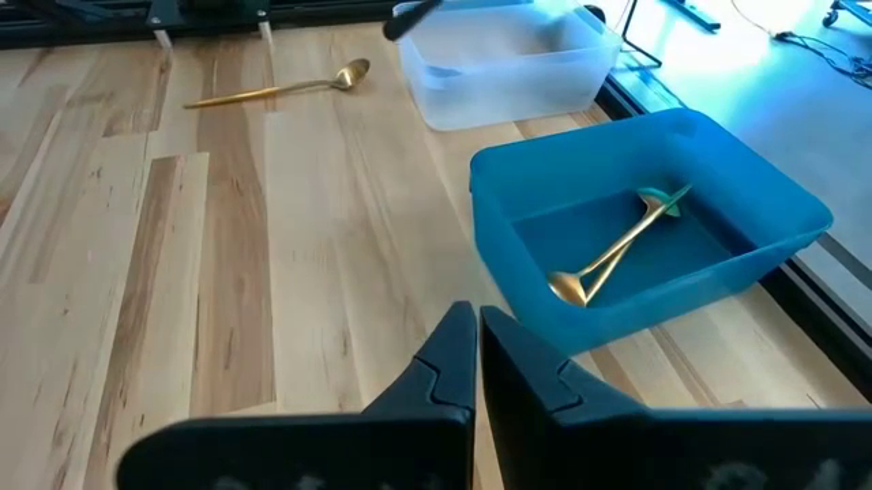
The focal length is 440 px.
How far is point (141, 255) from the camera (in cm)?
29.3
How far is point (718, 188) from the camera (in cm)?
31.0
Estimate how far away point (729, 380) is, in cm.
25.2
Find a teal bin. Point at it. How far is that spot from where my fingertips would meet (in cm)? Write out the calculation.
Where the fingertips would meet: at (485, 321), depth ≈ 10.9 cm
Teal bin: at (555, 183), depth ≈ 31.7 cm
Ahead = object depth - fingertip depth = 31.7 - 10.9 = 20.8 cm
Right of the fingertips ≈ 7.0 cm
Down from the fingertips ≈ -6.4 cm
Distance = √(ahead² + right² + down²) = √(20.8² + 7.0² + (-6.4)²) = 22.9 cm
